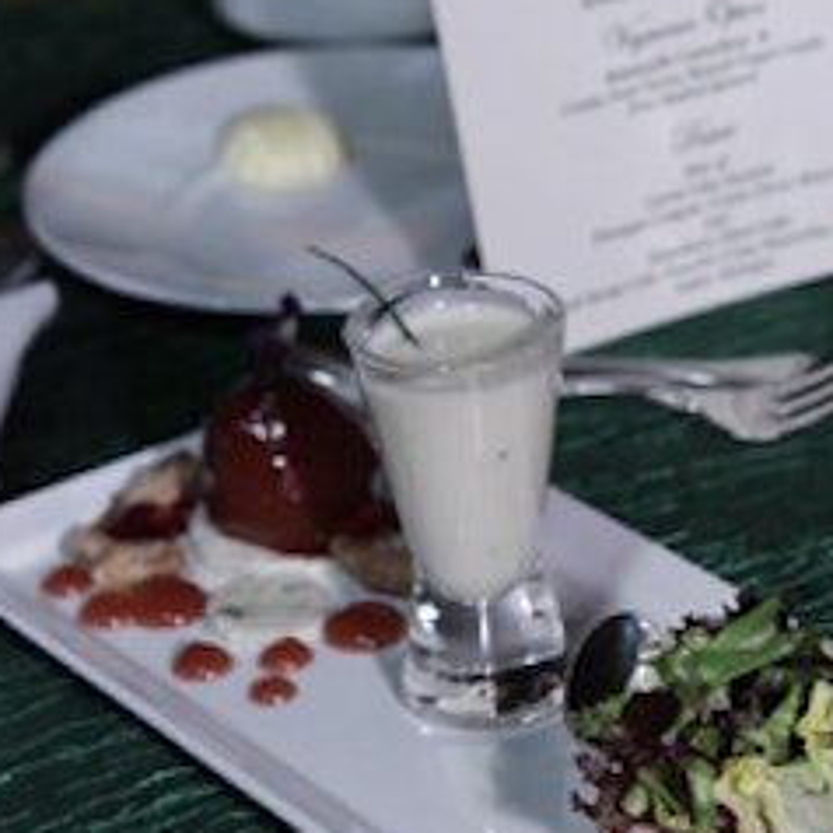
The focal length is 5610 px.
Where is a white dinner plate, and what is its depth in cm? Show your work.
Position in the image: (250, 236)
Opposite edges: (26, 211), (456, 159)
Size in the image = √((456 - 26)² + (211 - 159)²) = 433 px
Physical size ≈ 11.1 cm
Depth = focal length · physical size / size in the image = 5610 · 11.1 / 433 = 143.8 cm
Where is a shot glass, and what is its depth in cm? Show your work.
Position in the image: (470, 484)
Opposite edges: (453, 274), (491, 726)
Size in the image = √((491 - 453)² + (726 - 274)²) = 454 px
Physical size ≈ 9.2 cm
Depth = focal length · physical size / size in the image = 5610 · 9.2 / 454 = 113.7 cm
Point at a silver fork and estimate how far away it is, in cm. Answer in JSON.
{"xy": [719, 383], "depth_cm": 129.2}
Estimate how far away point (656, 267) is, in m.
1.32
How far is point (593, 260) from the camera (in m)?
1.31
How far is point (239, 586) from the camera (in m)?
1.19
